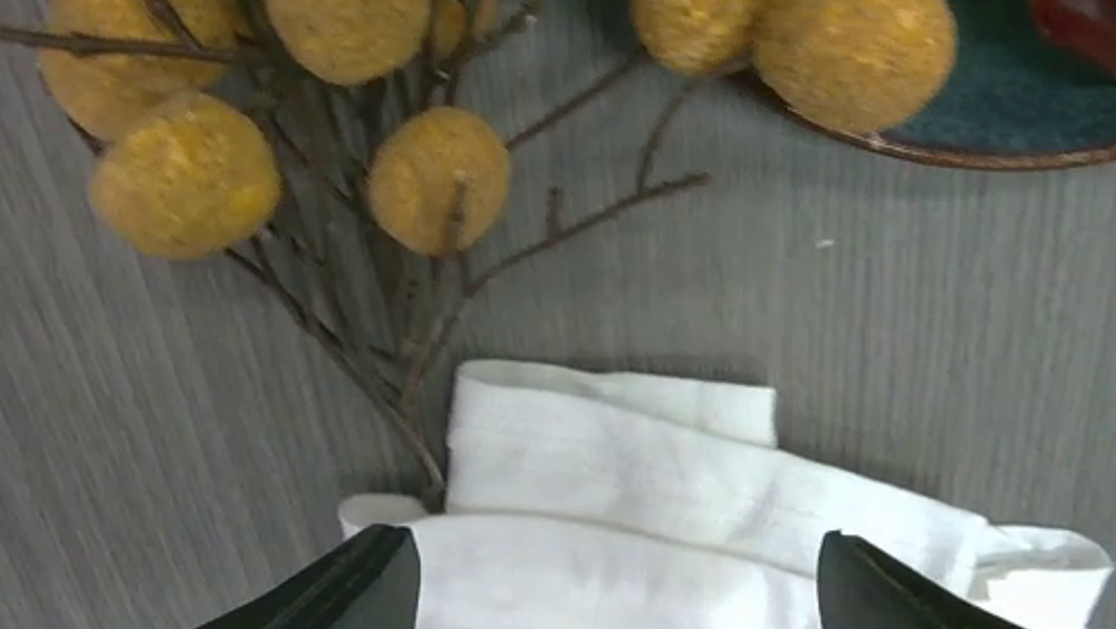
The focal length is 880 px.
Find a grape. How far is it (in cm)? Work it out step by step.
Location: (188, 180)
Edges: (125, 238), (256, 126)
Size in pixels = sqrt((256 - 125)**2 + (238 - 126)**2) = 172 px
Real size ~ 2.4 cm
Distance = focal length * real size / size in pixels = 880 * 2.4 / 172 = 12.3 cm
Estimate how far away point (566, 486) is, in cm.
21.6
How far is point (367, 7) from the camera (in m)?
0.115
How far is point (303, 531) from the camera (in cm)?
23.0
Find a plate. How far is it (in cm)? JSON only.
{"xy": [969, 144], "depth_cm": 16.8}
